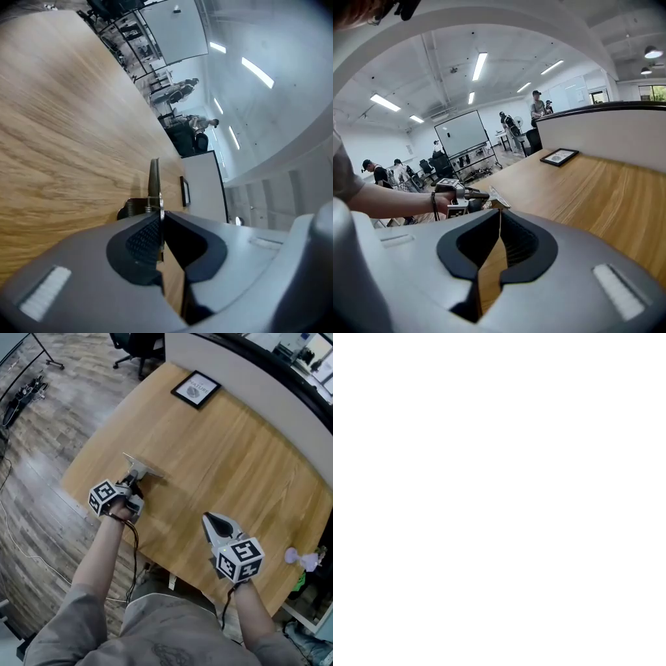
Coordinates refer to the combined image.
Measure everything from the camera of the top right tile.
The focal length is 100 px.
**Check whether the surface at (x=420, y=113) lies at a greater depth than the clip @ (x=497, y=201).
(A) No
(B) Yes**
B

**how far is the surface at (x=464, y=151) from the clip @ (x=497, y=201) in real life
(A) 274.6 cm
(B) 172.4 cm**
A

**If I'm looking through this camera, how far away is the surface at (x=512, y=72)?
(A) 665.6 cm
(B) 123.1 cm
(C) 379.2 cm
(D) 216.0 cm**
C

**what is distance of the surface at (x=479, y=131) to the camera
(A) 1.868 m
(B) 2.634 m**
B

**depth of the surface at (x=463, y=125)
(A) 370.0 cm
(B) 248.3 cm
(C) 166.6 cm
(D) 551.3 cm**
B

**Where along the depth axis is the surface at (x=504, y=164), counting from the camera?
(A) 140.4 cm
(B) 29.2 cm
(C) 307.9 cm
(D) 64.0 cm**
C

